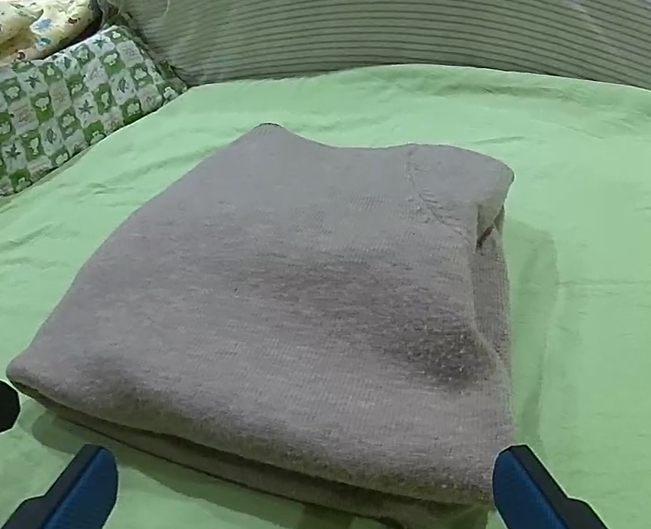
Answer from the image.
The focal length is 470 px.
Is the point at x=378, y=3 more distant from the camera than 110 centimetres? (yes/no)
No.

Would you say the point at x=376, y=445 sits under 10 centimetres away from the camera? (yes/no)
No.

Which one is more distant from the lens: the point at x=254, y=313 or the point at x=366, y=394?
point at x=254, y=313

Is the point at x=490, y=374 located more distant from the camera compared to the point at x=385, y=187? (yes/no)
No.

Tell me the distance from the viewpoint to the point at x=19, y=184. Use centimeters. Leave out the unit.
58.9

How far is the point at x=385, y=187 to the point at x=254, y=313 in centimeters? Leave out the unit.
10.8

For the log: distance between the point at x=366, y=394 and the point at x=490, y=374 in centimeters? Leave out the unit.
4.8

